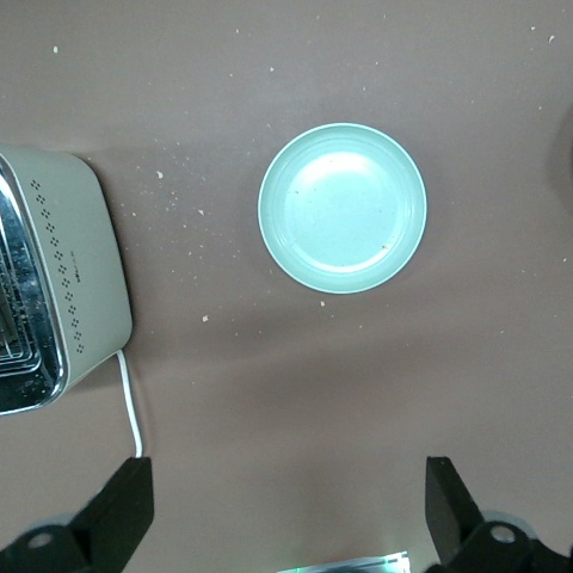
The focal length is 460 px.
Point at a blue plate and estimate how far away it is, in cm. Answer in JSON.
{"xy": [342, 202], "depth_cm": 55.9}
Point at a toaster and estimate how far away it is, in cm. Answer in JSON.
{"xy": [25, 245], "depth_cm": 39.2}
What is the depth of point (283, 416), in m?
0.62
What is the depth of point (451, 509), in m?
0.12
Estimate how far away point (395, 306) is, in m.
0.59
